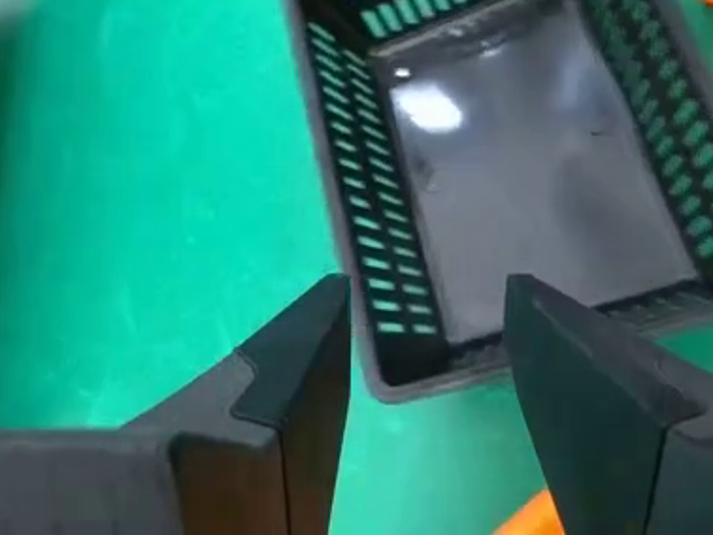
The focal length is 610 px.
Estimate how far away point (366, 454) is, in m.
0.22
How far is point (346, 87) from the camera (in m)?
0.23
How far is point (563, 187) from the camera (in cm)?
21.8
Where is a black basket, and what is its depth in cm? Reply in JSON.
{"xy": [530, 147], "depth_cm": 22.6}
